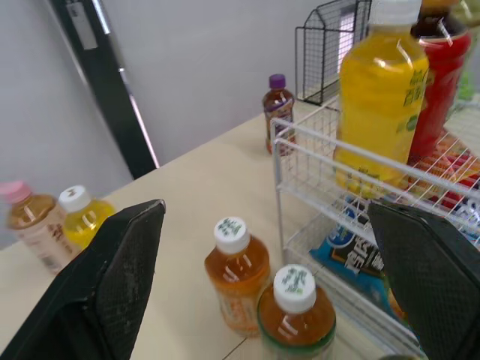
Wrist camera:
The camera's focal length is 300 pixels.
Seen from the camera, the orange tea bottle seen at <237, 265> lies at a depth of 267 mm.
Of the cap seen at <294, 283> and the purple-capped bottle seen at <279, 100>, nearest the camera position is the cap.
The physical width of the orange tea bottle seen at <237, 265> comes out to 55 mm.
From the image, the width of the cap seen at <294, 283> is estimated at 29 mm.
